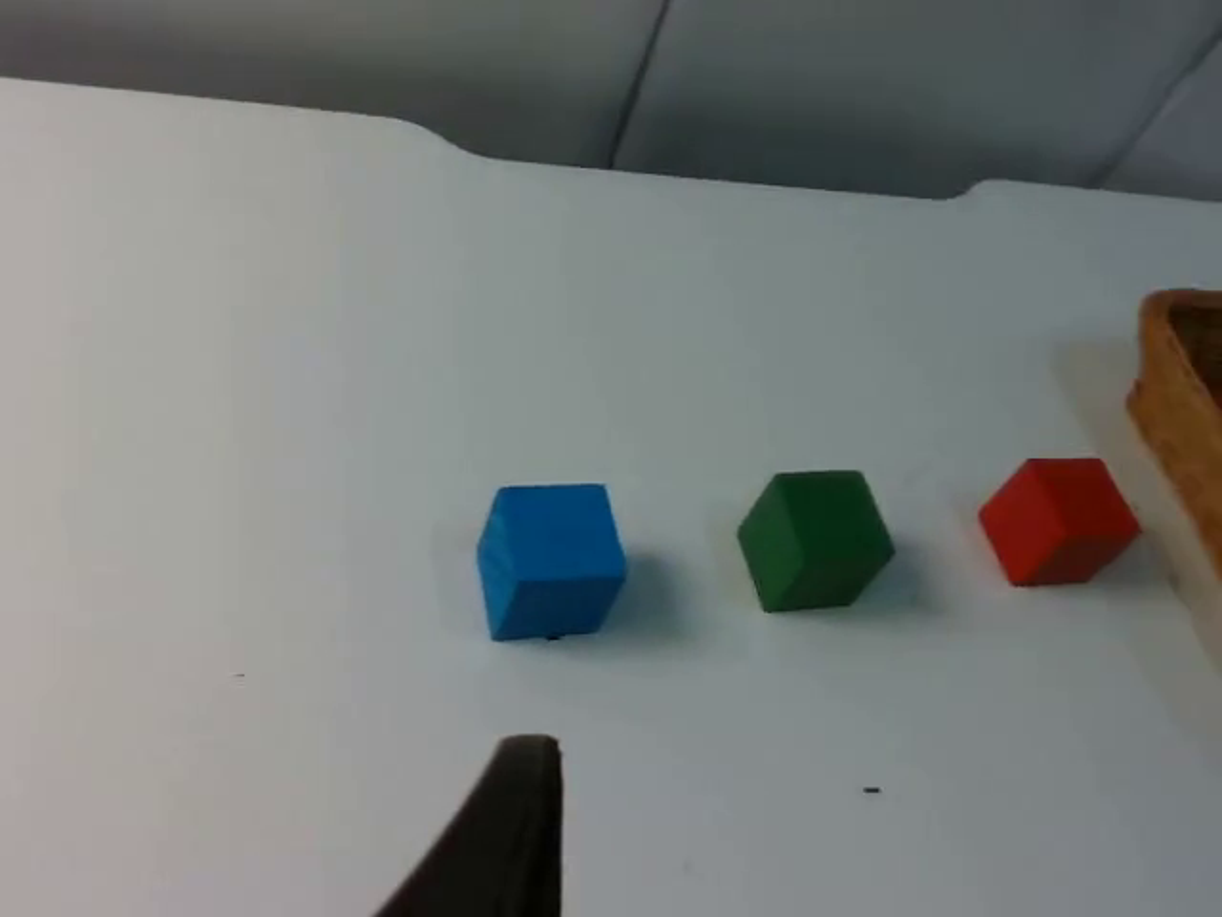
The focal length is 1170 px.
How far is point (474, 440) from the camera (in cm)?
58.3
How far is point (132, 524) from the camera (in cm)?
50.2
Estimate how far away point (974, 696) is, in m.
0.57
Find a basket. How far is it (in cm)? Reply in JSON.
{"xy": [1177, 390], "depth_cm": 68.5}
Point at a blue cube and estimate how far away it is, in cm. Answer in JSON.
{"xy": [554, 564], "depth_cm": 48.5}
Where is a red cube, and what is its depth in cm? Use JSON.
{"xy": [1058, 520], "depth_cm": 59.1}
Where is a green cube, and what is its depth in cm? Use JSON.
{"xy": [812, 535], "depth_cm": 53.7}
